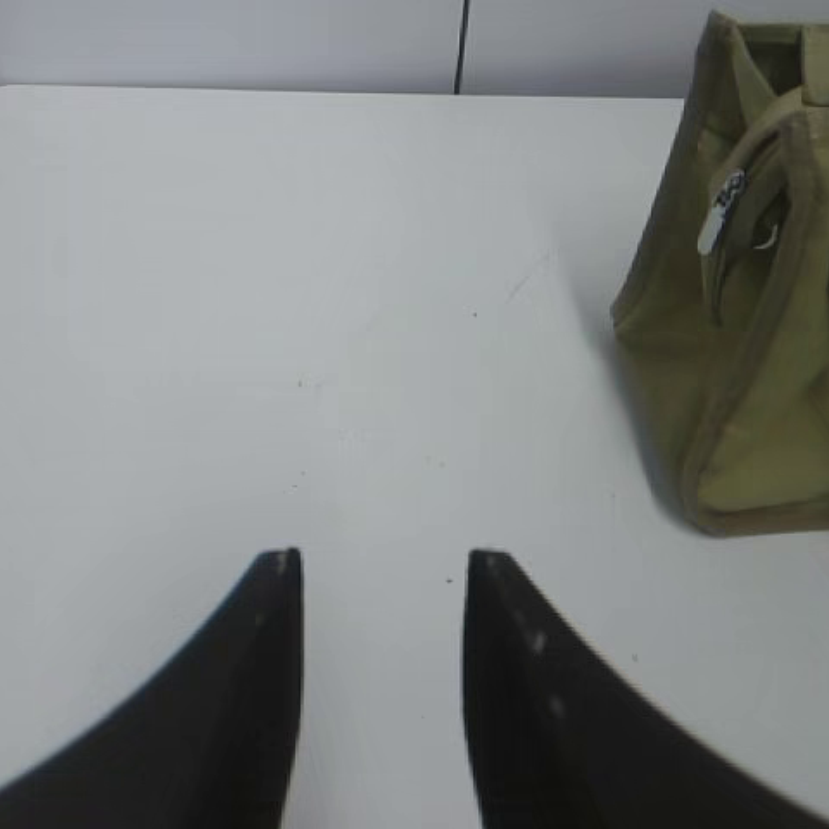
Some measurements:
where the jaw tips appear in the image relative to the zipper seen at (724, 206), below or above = below
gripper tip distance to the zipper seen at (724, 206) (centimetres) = 31
